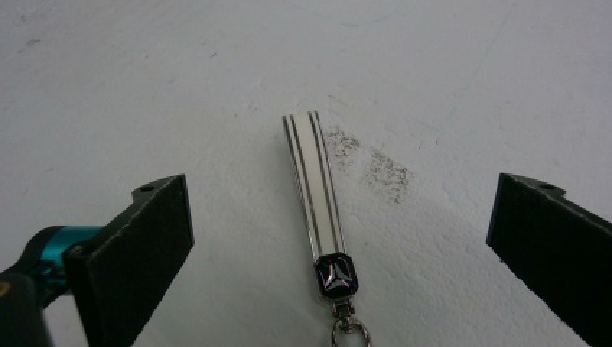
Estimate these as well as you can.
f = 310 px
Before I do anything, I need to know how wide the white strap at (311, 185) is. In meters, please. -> Roughly 0.015 meters
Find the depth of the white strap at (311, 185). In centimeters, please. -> Roughly 13.9 centimeters
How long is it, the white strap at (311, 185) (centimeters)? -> Roughly 6.6 centimeters
